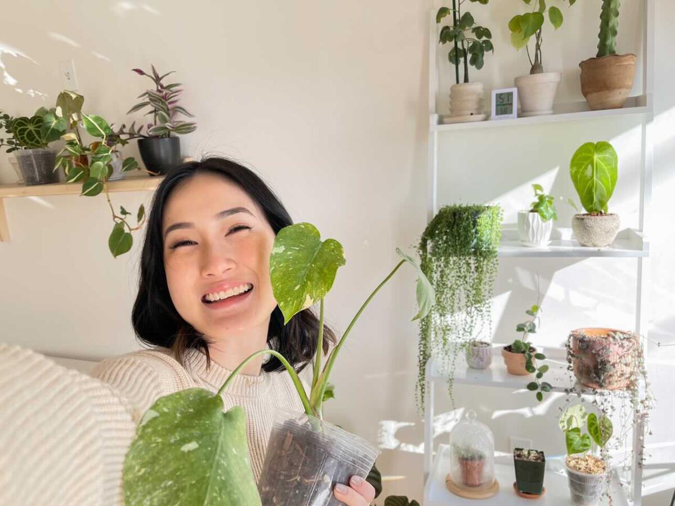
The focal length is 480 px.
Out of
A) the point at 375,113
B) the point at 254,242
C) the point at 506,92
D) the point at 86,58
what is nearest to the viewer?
the point at 254,242

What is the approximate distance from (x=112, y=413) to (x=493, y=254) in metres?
1.24

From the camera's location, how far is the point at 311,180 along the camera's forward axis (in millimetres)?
1906

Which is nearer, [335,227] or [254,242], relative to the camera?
[254,242]

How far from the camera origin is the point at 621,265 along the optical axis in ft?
5.22

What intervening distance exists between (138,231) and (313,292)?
5.83 feet

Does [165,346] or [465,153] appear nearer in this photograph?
[165,346]

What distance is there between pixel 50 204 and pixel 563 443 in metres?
2.51

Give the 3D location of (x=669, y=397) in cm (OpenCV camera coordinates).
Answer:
(110, 48, 159)

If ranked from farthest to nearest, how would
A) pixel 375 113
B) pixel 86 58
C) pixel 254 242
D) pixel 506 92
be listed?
pixel 86 58
pixel 375 113
pixel 506 92
pixel 254 242

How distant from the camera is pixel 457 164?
1.73m

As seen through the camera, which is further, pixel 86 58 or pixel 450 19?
pixel 86 58

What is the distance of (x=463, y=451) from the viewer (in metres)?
1.57

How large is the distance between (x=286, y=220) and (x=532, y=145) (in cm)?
109

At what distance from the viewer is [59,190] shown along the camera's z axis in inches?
80.1

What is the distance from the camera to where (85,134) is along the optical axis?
2.25 m

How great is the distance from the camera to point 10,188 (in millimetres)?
2161

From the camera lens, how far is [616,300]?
1.60 meters

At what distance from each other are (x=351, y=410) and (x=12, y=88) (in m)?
2.23

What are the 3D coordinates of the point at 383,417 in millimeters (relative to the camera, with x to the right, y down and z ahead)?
(183, 664, 1924)

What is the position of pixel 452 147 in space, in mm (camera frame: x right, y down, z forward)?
(415, -381, 1729)

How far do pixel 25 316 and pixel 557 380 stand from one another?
8.48 ft

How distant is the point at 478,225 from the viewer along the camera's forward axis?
1.46 m
